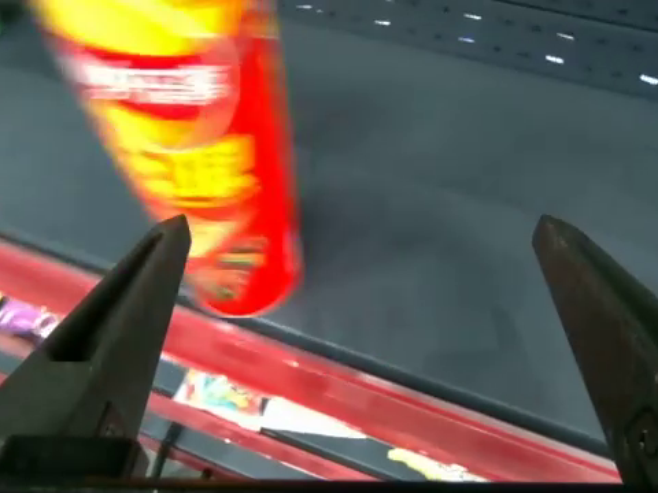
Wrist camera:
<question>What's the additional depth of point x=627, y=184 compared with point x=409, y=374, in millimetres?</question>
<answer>84</answer>
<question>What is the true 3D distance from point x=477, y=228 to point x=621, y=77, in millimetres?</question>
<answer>198</answer>
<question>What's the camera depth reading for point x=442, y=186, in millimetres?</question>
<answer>307</answer>
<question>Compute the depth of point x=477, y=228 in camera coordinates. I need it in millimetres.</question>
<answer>289</answer>
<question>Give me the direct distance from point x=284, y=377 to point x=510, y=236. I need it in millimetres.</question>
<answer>166</answer>
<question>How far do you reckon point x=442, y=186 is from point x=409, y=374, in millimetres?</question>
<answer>135</answer>
